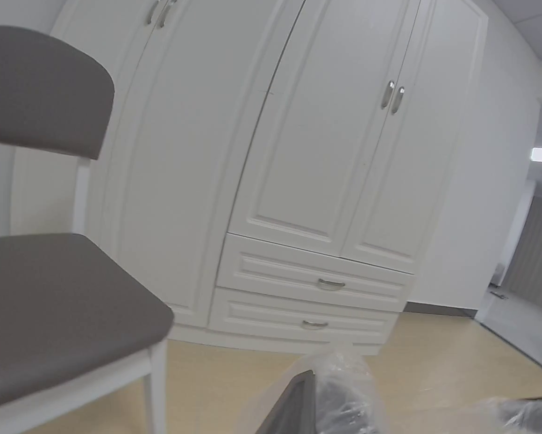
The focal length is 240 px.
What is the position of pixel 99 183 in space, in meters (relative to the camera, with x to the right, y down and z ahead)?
(-0.526, -0.115, 0.681)

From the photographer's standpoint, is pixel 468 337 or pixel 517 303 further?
pixel 517 303

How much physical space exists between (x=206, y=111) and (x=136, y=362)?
25.48 inches

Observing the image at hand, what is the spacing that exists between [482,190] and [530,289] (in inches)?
204.09

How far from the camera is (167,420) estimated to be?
1.582ft

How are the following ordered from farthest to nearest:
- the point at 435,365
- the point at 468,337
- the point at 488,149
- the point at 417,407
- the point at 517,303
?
1. the point at 517,303
2. the point at 488,149
3. the point at 468,337
4. the point at 435,365
5. the point at 417,407

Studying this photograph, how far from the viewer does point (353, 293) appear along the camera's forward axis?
2.803ft

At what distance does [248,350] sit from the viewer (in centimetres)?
86.1

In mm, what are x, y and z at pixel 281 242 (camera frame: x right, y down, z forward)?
(32, 82, 789)

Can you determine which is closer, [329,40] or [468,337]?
[329,40]

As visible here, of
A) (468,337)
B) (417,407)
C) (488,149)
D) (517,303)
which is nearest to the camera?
(417,407)

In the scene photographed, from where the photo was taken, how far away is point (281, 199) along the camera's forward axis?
2.517 ft

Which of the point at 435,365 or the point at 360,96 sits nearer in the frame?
the point at 360,96

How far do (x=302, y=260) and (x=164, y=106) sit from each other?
63.9 cm

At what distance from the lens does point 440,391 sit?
723 millimetres

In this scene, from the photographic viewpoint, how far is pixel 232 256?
77.1 cm

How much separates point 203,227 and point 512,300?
5.777 m

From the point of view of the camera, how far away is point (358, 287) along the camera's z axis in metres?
0.852

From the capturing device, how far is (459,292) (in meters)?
1.651

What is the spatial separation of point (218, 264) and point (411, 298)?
1546 millimetres

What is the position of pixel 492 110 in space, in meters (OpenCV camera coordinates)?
(1.699, -0.939, 1.381)

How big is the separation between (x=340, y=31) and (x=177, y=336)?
119.4 centimetres

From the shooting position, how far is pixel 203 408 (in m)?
0.547
